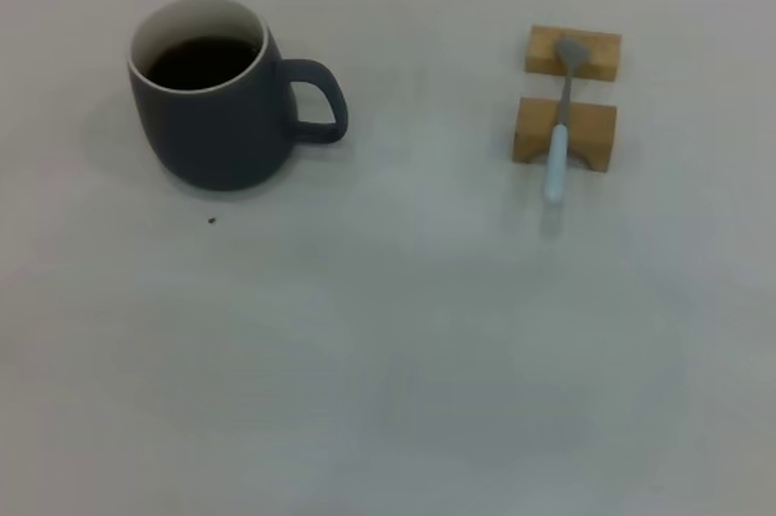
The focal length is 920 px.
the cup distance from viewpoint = 53 cm
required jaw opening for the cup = 10 cm
